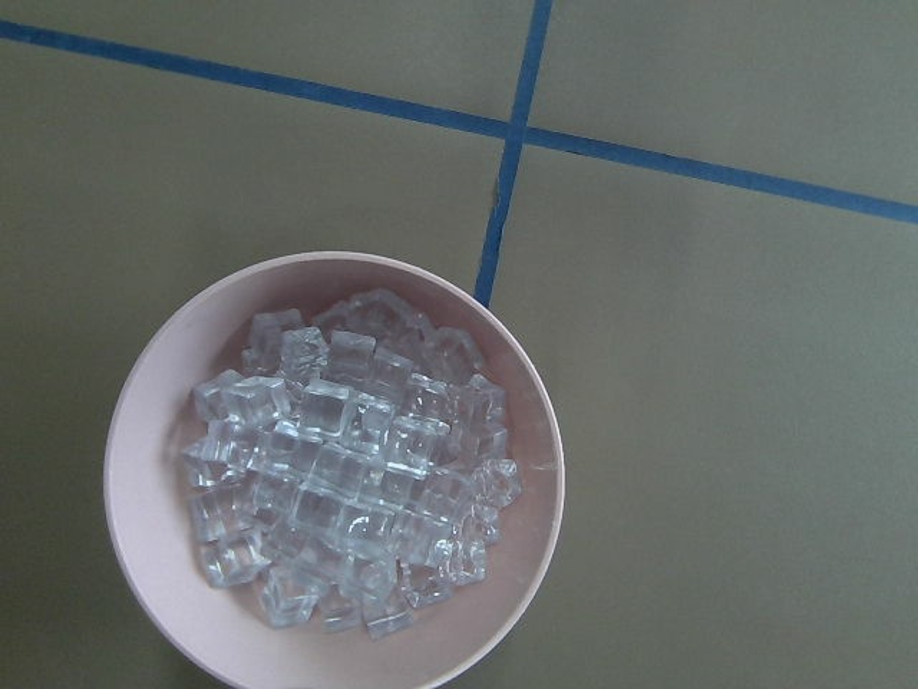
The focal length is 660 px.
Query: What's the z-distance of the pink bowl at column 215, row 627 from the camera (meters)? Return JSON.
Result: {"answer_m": 0.316}
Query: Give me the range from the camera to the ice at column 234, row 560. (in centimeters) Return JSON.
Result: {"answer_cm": 33.7}
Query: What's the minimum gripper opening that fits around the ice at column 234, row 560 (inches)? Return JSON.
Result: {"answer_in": 1.1}
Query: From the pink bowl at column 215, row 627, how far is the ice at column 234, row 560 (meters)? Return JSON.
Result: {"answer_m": 0.033}
